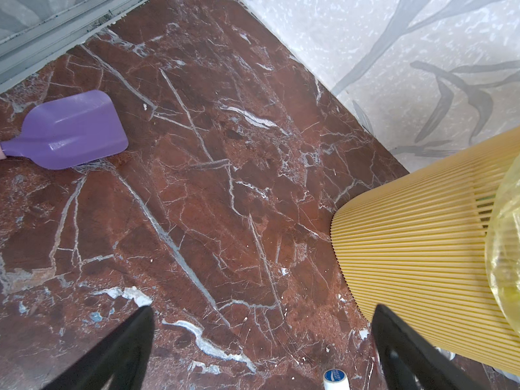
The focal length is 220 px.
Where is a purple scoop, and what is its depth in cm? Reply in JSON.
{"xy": [70, 131], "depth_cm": 22.5}
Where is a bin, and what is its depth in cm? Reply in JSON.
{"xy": [424, 236], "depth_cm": 23.7}
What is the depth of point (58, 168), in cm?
22.0
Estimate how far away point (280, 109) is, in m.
0.393
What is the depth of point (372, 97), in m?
0.474
